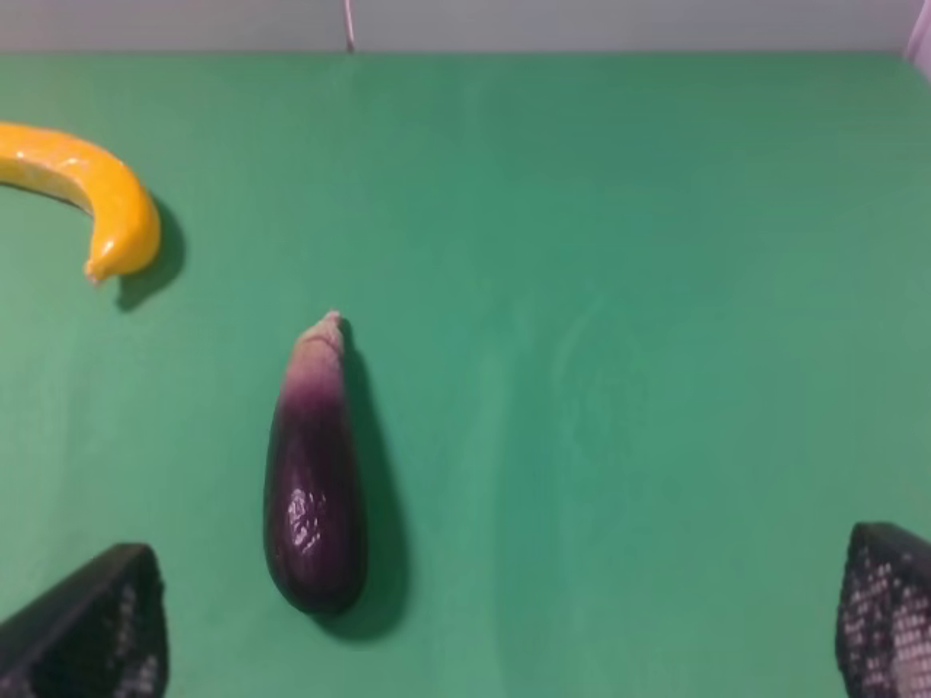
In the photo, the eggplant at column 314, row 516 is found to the left of the gripper.
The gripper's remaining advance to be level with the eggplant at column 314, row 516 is 20 cm.
